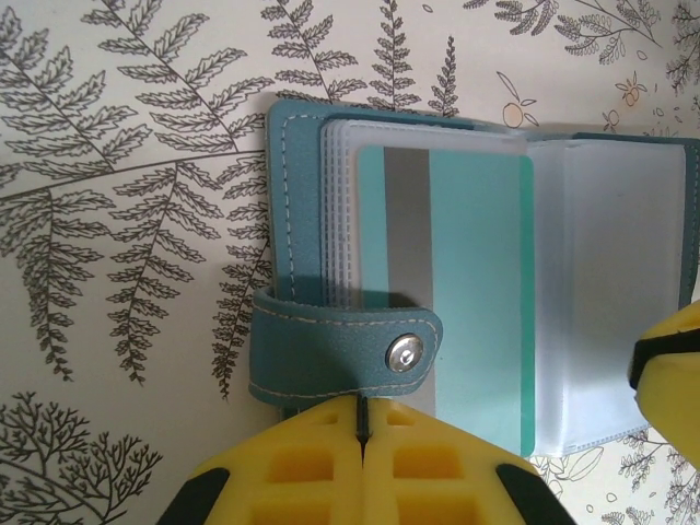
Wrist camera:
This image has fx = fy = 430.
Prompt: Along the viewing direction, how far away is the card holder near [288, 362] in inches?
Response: 3.4

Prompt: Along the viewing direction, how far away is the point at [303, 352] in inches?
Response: 3.4

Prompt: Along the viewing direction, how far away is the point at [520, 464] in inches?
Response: 2.5

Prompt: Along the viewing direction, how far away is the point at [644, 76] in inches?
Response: 6.4

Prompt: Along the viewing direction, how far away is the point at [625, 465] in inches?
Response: 6.6

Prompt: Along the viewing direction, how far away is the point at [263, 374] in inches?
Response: 3.4

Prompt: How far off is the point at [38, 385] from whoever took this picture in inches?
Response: 3.1

